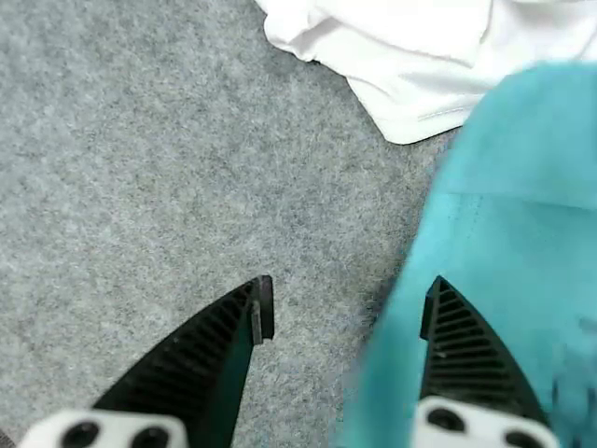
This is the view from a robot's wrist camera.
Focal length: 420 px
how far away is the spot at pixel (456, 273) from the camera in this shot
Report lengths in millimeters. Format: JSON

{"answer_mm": 156}

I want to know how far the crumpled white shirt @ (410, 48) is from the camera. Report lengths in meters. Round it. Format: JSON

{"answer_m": 0.17}

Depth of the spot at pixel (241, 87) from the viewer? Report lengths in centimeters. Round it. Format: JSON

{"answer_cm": 17}

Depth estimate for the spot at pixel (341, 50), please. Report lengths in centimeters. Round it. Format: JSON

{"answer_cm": 17}

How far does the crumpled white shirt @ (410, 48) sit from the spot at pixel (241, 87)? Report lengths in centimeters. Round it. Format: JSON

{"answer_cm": 7}

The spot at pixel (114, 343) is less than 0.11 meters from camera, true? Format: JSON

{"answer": false}

